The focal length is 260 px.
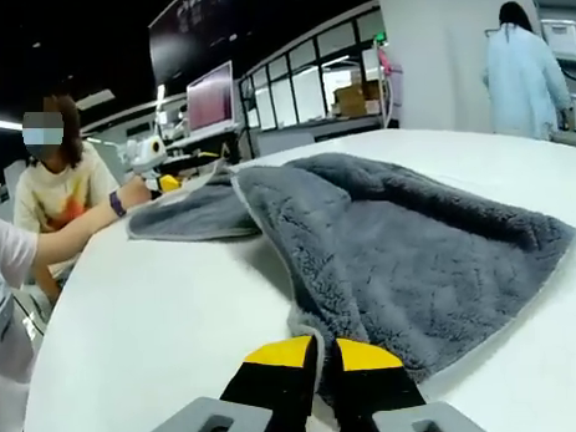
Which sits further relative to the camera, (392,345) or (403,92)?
(403,92)

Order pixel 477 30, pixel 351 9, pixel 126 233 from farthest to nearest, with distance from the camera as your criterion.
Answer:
pixel 351 9
pixel 477 30
pixel 126 233

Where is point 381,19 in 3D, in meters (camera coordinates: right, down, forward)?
(1.207, -2.776, 2.777)

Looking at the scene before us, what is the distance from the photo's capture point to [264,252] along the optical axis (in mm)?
248

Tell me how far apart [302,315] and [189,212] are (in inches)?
12.58

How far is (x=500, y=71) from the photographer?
4.366 feet

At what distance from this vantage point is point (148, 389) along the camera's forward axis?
4.46 inches

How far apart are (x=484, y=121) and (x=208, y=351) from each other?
2.744 meters

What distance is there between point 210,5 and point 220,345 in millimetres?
996

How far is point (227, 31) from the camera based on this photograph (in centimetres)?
69.1

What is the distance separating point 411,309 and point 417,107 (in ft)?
9.040

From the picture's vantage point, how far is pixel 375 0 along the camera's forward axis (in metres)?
2.616

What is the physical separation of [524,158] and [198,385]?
62.9 centimetres

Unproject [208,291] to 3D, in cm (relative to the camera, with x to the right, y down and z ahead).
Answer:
(-6.5, 6.1, 20.2)

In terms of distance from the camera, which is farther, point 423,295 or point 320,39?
point 320,39

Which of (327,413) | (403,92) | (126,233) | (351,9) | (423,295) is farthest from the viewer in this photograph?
(351,9)

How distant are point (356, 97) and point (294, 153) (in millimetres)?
2781

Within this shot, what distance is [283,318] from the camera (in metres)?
0.158

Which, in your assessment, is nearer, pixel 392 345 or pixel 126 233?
pixel 392 345

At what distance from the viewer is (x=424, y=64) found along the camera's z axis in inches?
80.16

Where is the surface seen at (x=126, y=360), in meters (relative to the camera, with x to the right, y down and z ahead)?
(-0.114, 0.096, 0.136)

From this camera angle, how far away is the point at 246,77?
5810mm

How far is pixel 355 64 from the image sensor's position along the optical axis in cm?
352.4
